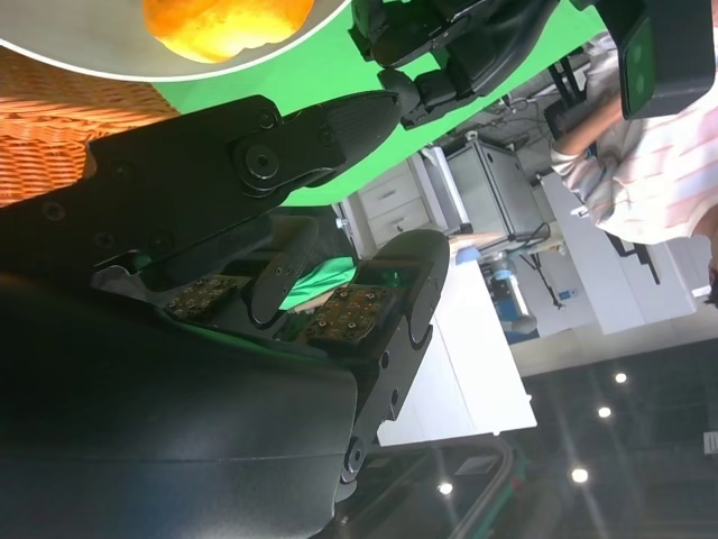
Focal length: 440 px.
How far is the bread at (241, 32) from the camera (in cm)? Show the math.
Actual span ≈ 7.1 cm
Edge pixels: (149, 32), (296, 32)
Span in pixels = 296 − 149 = 147 px
Distance from the camera = focal length × actual span ÷ span in pixels = 440 × 7.1 ÷ 147 = 21.3 cm
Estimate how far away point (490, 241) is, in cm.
226.0
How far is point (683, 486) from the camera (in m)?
3.30
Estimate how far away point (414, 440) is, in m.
2.68
